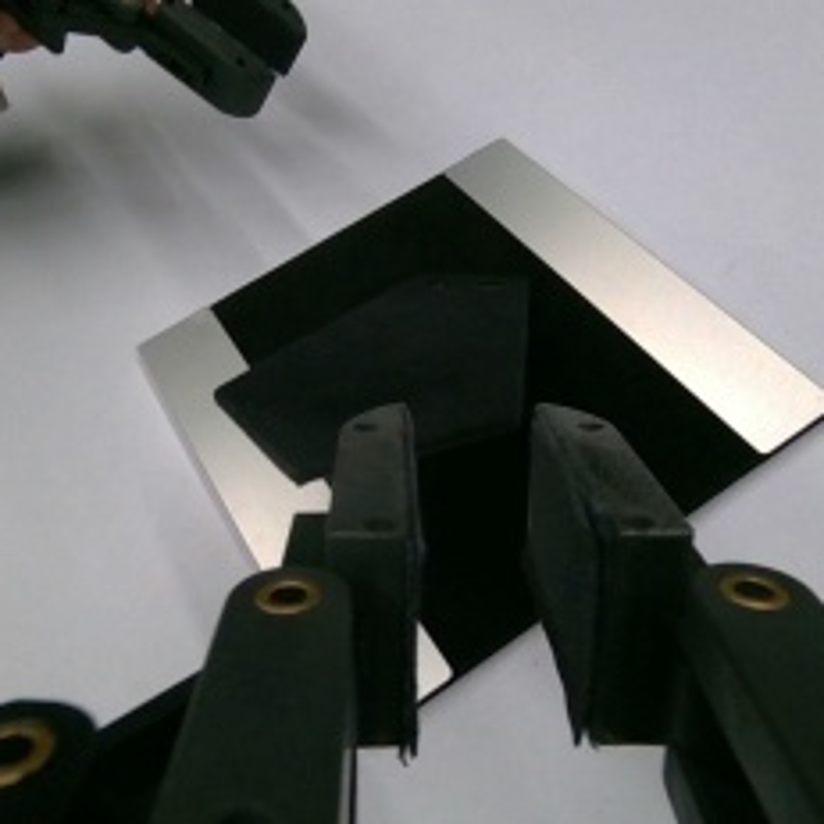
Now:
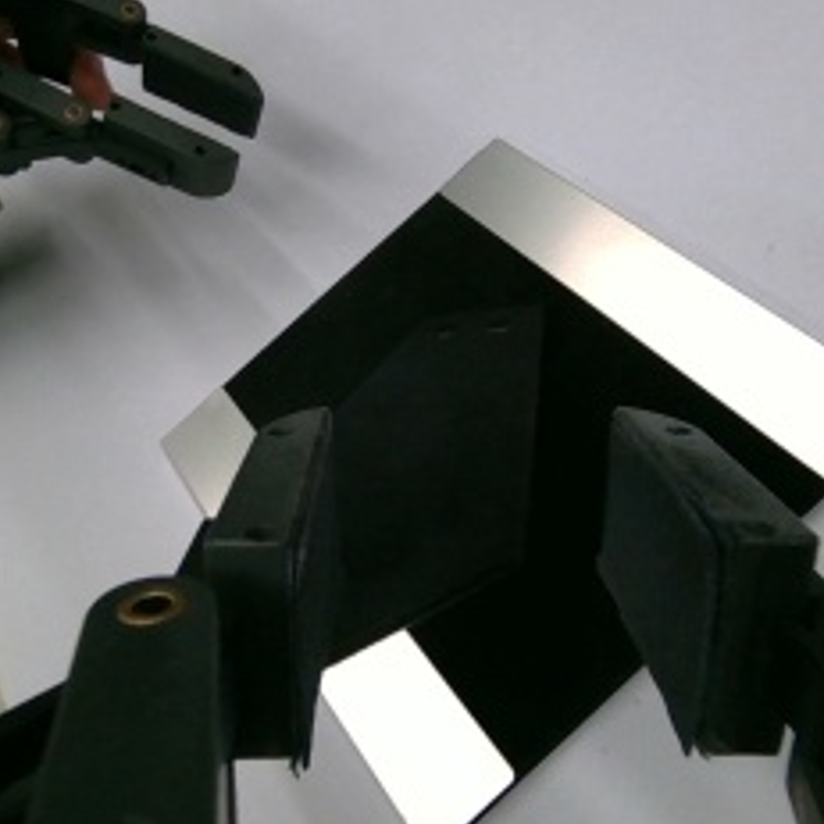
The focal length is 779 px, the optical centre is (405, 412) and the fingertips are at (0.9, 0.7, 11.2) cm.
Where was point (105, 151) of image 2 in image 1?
[148, 43]
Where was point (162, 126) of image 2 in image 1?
[209, 31]
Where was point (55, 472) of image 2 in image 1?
[17, 363]
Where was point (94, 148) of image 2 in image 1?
[139, 36]
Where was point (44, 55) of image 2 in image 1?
out of view
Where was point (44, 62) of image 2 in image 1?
out of view
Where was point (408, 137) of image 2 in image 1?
[420, 124]
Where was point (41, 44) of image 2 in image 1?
out of view
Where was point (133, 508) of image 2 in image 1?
[98, 405]
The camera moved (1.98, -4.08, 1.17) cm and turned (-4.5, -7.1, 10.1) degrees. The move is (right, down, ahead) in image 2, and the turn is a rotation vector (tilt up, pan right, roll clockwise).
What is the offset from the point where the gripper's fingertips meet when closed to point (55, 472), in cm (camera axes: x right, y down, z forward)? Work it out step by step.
Match in image 1: (17, 363)
Lens distortion: small
With the camera's turn undone = (17, 363) rotated by (4.5, 7.1, -10.1) degrees = (122, 363)
Shift in y = 363 - 472 = -109 px
Pixels from centre = 363 - 412 = -49 px
Depth = (focal length * move down - pixels from centre * move ahead) / shift = (779 * (-4.08) - (-49) * 1.17) / (-109) = (-3178.32 - (-57.33)) / (-109) = -3120.99 / (-109) = 28.6 cm
Right of the camera: about -13.0 cm
Down from the camera: about 2.2 cm
From the fingertips = (right, down, depth) - fingertips = (-13.0, 2.2, 28.6) - (0.9, 0.7, 11.2) = (-13.9, 1.5, 17.4) cm
Would closing now pinch that exact spot? no
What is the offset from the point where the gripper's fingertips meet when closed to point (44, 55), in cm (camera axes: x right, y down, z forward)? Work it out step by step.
Match in image 1: out of view, so can't triangulate
Estimated depth: about 26.6 cm
Right of the camera: about -12.5 cm
Down from the camera: about -12.3 cm
From the fingertips = (right, down, depth) - fingertips = (-12.5, -12.3, 26.6) - (0.9, 0.7, 11.2) = (-13.4, -13.0, 15.4) cm
Would closing now pinch that exact spot? no
